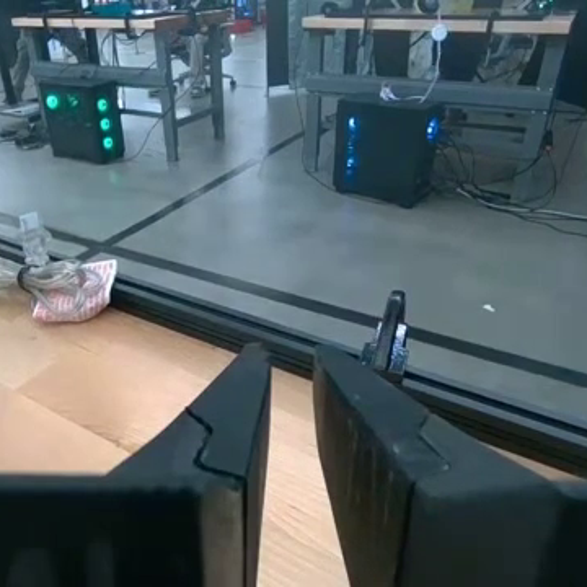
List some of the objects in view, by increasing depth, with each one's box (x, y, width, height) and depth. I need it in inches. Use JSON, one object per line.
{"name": "red and white packet", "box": [33, 259, 84, 64], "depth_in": 15.5}
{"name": "workbench", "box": [302, 10, 274, 191], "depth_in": 86.6}
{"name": "black computer tower", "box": [334, 95, 110, 112], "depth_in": 96.1}
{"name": "workbench", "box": [11, 10, 221, 151], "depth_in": 97.6}
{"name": "black computer tower", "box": [39, 78, 85, 85], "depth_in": 121.8}

